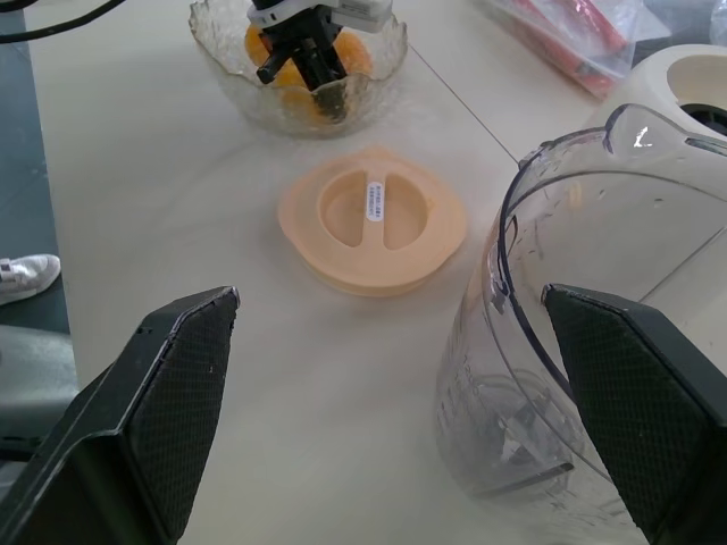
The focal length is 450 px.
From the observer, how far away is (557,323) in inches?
3.87

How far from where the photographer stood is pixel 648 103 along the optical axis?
236mm

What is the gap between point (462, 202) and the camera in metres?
0.377

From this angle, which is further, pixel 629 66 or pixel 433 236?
pixel 629 66

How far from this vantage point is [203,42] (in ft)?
1.274

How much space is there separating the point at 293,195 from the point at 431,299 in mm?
128

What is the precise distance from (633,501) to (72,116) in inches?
19.47

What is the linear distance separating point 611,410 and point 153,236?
334 mm

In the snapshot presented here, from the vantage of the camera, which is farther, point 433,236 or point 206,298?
point 433,236

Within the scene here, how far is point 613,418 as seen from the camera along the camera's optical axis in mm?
77

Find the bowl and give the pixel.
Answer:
[222, 68]

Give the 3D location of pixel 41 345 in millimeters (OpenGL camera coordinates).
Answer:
(-290, -67, -404)

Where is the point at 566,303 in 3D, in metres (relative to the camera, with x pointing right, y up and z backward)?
(0.043, -0.007, -0.094)

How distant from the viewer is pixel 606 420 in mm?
79

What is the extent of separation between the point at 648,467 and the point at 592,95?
0.505m

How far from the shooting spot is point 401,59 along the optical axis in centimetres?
39.1

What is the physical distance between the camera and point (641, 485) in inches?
2.74

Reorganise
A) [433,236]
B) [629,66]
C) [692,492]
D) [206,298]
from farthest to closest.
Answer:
[629,66]
[433,236]
[206,298]
[692,492]
